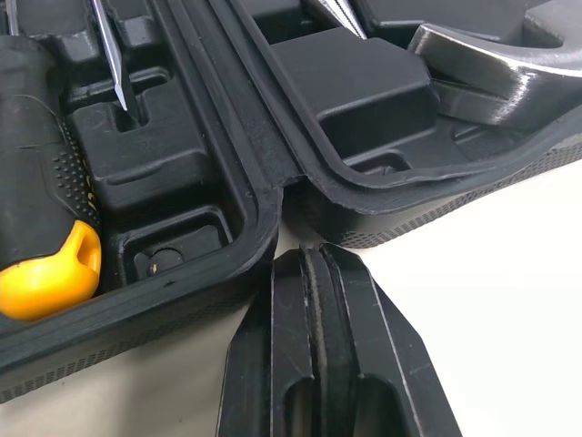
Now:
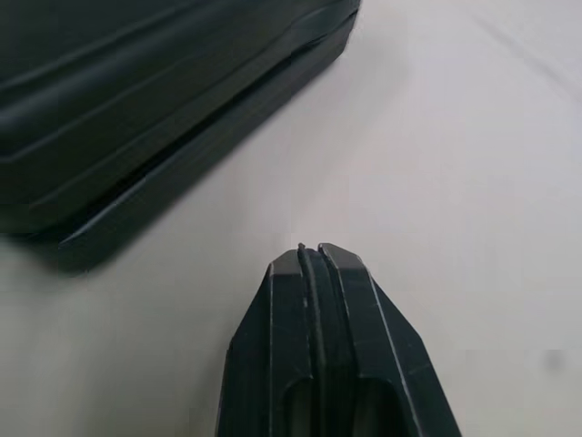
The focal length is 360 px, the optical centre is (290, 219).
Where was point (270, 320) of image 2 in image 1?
on the gripper
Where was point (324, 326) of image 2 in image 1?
on the gripper
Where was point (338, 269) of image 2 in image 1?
on the gripper
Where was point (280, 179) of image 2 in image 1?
hidden
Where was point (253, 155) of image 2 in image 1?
hidden
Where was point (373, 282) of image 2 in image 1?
on the gripper
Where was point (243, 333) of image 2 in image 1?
on the gripper
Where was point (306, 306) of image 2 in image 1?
on the gripper
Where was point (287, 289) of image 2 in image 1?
on the gripper
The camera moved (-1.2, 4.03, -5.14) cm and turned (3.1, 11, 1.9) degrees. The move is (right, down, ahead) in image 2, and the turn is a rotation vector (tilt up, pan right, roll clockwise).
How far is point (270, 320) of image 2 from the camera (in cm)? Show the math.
Match in image 1: it moves with the camera, so can't triangulate
Depth ≈ 6.3 cm
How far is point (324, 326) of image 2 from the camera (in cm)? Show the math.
Match in image 1: it moves with the camera, so can't triangulate
Depth ≈ 6.2 cm
